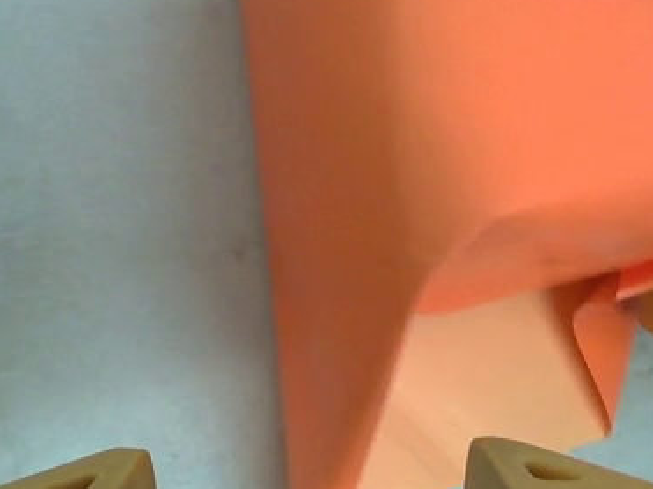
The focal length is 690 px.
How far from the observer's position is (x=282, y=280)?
0.526ft

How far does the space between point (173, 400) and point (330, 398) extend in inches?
1.62

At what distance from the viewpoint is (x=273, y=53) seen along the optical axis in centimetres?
15.1

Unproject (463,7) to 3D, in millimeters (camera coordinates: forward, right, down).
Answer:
(113, 23, -39)

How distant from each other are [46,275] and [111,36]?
5.7cm

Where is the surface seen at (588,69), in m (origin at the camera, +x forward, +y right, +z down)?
(0.121, 0.046, -0.031)

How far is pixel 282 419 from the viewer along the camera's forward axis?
0.170 m

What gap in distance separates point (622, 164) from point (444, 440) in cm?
9.9

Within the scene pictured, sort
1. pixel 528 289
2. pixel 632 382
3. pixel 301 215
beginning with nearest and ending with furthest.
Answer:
pixel 301 215, pixel 528 289, pixel 632 382

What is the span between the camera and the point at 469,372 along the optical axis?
0.650ft

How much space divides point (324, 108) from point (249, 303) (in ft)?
0.191

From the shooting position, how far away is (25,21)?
0.147 metres

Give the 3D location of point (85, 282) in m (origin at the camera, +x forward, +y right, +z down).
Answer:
(0.149, -0.053, 0.008)

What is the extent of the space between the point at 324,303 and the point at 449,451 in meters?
0.080

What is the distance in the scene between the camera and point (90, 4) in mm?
154

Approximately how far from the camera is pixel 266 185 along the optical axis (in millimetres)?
163

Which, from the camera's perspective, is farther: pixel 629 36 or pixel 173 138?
pixel 173 138

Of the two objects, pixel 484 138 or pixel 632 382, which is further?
pixel 632 382

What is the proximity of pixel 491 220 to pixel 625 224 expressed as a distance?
0.048m

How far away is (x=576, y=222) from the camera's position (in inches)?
5.18

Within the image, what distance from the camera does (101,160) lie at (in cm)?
15.3

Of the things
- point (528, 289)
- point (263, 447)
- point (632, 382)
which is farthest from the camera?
point (632, 382)

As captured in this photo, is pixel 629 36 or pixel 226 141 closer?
pixel 629 36
